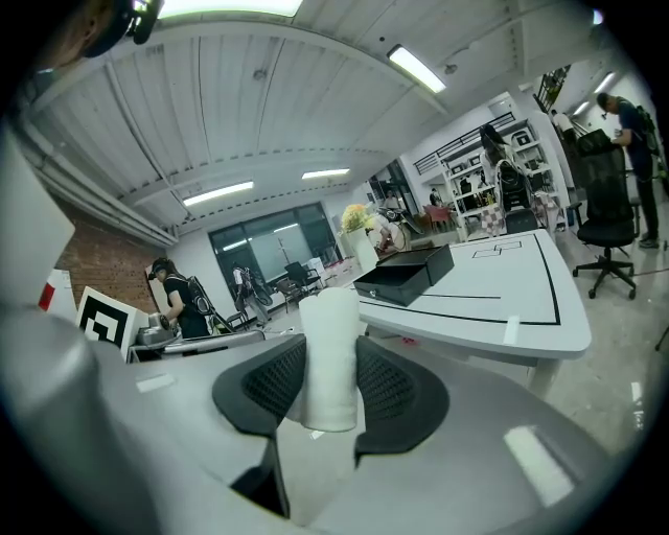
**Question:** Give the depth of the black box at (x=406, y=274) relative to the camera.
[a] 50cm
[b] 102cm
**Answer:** [a] 50cm

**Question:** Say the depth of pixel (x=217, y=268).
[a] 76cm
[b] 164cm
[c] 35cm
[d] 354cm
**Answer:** [d] 354cm

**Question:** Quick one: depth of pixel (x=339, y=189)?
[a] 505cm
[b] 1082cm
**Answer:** [a] 505cm

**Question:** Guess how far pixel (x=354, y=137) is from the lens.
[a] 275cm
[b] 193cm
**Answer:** [a] 275cm

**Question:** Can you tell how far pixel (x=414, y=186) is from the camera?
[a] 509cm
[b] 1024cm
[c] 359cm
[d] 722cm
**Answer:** [d] 722cm

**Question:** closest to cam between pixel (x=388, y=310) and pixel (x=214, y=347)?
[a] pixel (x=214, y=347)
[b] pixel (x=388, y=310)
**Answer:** [a] pixel (x=214, y=347)

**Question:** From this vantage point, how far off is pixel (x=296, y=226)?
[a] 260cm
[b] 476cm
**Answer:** [b] 476cm

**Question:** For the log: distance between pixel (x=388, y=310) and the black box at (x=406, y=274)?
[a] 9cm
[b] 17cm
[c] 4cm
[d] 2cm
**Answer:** [b] 17cm

